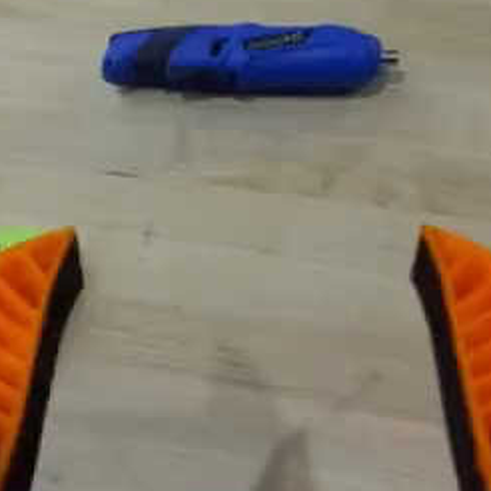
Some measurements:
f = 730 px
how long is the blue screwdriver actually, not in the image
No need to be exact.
8 in.
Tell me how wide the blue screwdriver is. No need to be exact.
2 in.
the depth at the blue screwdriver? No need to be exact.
20 in.
